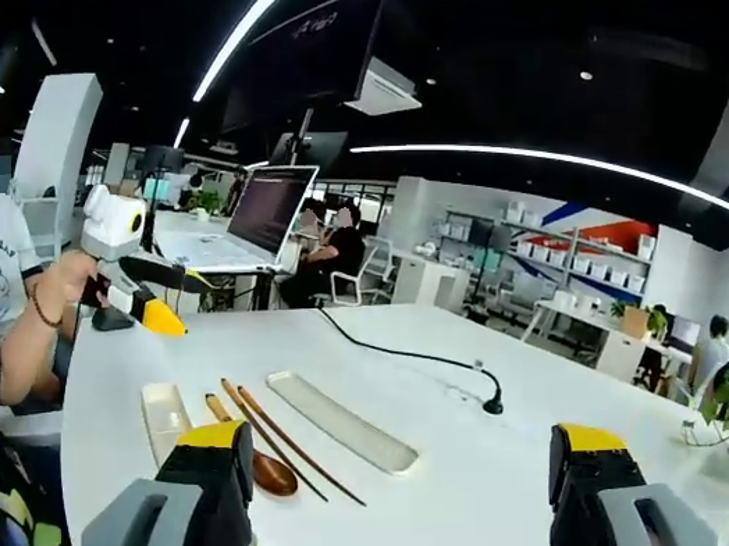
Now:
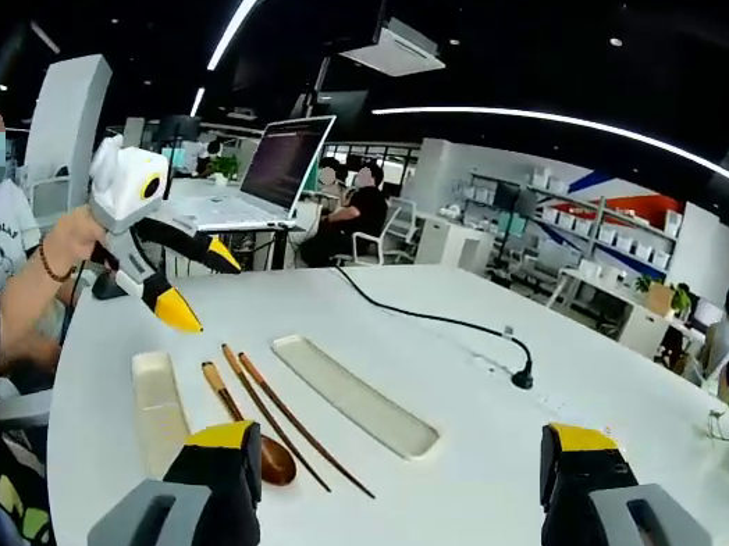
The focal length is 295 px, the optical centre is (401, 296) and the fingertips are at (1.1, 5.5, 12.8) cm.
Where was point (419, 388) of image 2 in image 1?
[399, 416]
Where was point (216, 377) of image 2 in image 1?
[219, 407]
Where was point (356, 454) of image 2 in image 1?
[347, 471]
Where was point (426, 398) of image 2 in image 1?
[406, 422]
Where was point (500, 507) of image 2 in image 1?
[477, 514]
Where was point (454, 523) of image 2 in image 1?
[436, 527]
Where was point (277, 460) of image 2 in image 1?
[280, 475]
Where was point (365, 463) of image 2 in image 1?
[354, 478]
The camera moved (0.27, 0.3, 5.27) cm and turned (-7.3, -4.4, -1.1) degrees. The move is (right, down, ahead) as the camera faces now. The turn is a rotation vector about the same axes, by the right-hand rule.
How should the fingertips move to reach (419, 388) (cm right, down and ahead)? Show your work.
Same point in image 1: (399, 416)
Lens distortion: too large to triangulate
Depth ≈ 36.4 cm
Right of the camera ≈ 2.2 cm
Down from the camera ≈ 11.8 cm
From the fingertips = (right, down, depth) - fingertips = (2.2, 11.8, 36.4) - (1.1, 5.5, 12.8) = (1.1, 6.3, 23.6) cm
If I closed now, would that point be between the fingertips? no
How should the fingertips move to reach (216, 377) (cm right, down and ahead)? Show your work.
Same point in image 1: (219, 407)
Lens distortion: too large to triangulate
Depth ≈ 26.5 cm
Right of the camera ≈ -20.1 cm
Down from the camera ≈ 8.8 cm
From the fingertips = (right, down, depth) - fingertips = (-20.1, 8.8, 26.5) - (1.1, 5.5, 12.8) = (-21.2, 3.3, 13.7) cm
If I closed now, would that point be between the fingertips? no
